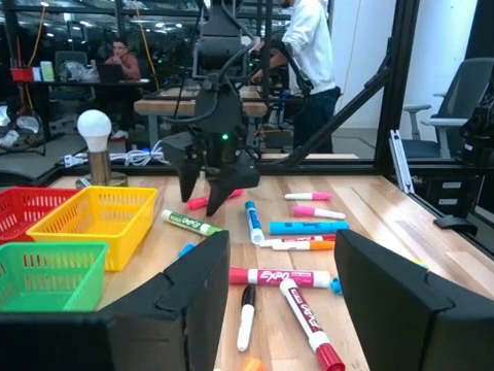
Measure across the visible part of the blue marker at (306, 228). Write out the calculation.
Physical size ≈ 12.4 cm
Edges: (270, 228), (349, 228)
Size in the image = 349 − 270 = 79 px
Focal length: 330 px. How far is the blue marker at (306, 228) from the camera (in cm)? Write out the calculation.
Depth = focal length × physical size ÷ size in the image = 330 × 12.4 ÷ 79 = 51.8 cm
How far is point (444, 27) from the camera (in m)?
3.40
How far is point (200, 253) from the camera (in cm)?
8.6
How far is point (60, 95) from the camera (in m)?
4.32
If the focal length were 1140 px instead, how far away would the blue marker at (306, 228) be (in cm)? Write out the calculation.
Depth = focal length × physical size ÷ size in the image = 1140 × 12.4 ÷ 79 = 178.9 cm
